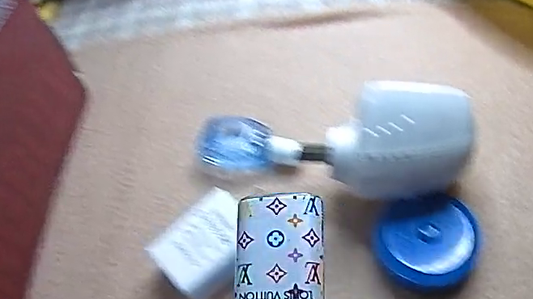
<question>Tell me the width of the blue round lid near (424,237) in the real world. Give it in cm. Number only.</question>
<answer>5.0</answer>
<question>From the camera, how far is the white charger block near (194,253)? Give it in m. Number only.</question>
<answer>0.226</answer>
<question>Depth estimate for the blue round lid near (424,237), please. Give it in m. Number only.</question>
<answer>0.222</answer>
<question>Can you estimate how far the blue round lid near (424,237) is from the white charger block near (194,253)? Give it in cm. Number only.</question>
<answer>10.6</answer>
